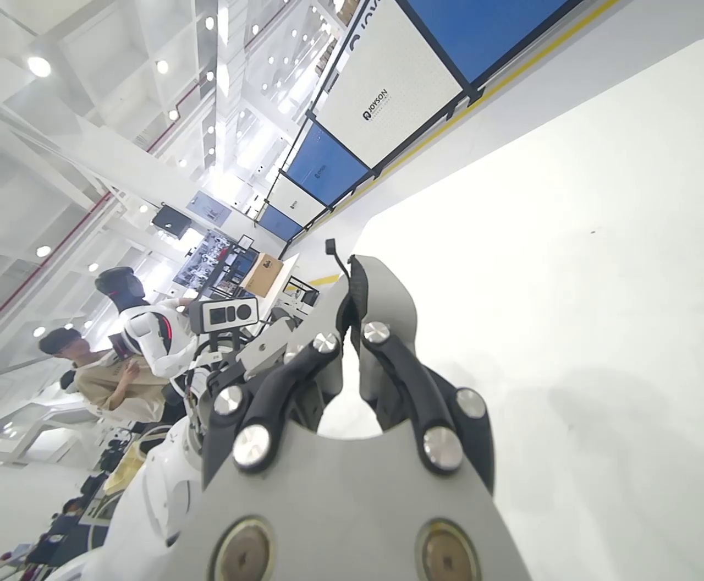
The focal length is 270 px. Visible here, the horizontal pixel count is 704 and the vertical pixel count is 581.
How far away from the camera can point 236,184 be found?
16.472 ft

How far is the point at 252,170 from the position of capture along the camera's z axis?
4.992 meters

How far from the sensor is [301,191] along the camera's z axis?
3882mm

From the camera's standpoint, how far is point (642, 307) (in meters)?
0.183

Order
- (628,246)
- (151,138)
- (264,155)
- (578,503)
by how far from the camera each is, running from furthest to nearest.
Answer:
(264,155) → (151,138) → (628,246) → (578,503)

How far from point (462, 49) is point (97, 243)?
5.662 metres

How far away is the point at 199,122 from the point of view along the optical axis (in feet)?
14.109

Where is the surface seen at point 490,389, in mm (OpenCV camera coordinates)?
(128, 106, 236)

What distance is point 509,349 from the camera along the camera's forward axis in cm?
24.3

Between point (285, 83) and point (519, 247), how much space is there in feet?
19.219

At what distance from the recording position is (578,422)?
17.7cm

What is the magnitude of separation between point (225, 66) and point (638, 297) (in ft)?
17.842

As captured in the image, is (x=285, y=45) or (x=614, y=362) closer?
(x=614, y=362)

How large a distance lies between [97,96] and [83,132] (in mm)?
518

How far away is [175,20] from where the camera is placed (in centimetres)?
305.6

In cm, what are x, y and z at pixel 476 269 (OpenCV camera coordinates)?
(15.8, -1.2, 32.9)

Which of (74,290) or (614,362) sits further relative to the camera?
(74,290)

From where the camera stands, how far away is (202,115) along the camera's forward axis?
415.2cm

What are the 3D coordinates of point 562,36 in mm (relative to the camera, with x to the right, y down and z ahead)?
(1253, -1479, 1507)

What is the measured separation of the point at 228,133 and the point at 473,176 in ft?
18.505

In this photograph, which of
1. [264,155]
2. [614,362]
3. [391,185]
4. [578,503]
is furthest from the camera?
[264,155]

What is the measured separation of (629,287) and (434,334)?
0.186 meters
